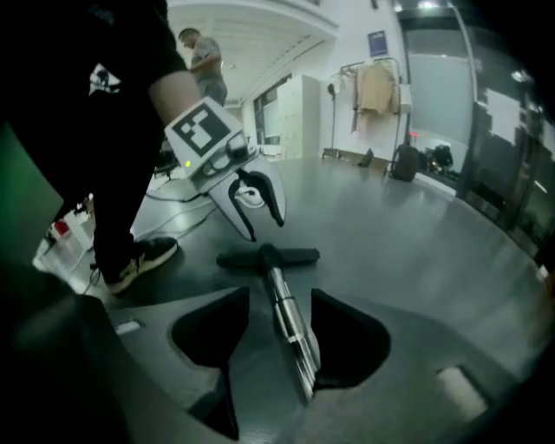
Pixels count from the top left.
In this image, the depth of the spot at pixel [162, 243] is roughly 14.7 inches.
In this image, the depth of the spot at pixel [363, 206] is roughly 23.8 inches.
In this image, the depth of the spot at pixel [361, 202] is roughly 25.4 inches.
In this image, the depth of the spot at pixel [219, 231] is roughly 19.5 inches.
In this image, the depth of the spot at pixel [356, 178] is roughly 40.4 inches.
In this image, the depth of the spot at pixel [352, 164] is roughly 61.8 inches.
